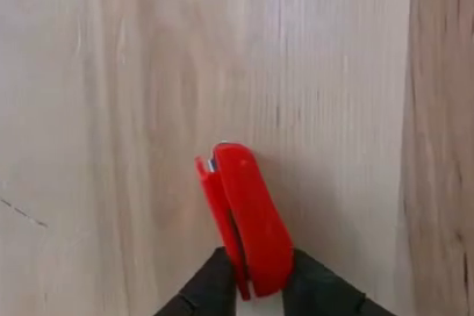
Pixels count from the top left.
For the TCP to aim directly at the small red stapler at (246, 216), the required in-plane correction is 0.5 cm left and 2.3 cm up.
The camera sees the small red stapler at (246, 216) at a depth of 8.9 cm.
